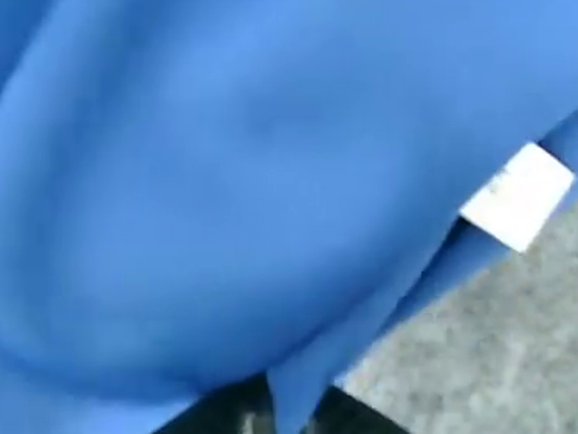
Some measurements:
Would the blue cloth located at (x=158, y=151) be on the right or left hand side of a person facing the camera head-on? Right
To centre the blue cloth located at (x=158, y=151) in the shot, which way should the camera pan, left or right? Left
